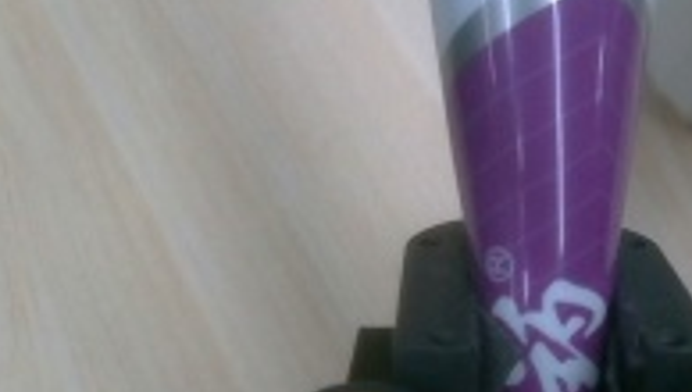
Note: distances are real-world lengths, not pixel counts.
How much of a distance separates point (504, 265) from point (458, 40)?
24mm

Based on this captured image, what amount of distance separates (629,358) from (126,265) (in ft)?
0.51

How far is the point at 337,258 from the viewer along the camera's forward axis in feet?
0.67

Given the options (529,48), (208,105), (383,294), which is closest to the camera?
(529,48)

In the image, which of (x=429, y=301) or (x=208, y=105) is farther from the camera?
(x=208, y=105)

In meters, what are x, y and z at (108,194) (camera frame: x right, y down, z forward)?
(-0.061, 0.000, 0.213)

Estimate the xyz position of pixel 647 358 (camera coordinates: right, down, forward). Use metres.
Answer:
(0.029, 0.015, 0.070)

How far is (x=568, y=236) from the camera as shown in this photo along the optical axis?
7.7 centimetres

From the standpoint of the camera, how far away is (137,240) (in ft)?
0.68

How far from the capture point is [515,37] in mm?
76

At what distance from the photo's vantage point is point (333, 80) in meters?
0.22

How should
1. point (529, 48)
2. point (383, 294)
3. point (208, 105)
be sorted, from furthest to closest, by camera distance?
point (208, 105)
point (383, 294)
point (529, 48)

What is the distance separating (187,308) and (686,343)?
5.87 inches

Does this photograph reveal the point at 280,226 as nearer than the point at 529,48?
No

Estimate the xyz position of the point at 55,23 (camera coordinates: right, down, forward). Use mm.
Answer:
(-80, -48, 232)

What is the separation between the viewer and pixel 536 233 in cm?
7.8

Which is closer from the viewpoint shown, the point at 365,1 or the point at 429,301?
the point at 429,301

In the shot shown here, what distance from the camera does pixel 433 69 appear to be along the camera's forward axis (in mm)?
221

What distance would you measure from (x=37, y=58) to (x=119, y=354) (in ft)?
0.29

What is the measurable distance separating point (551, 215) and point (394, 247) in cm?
12.7

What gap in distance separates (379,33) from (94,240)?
95mm

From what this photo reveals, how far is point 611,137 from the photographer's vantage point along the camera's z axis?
77 mm

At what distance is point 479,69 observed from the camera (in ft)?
0.26
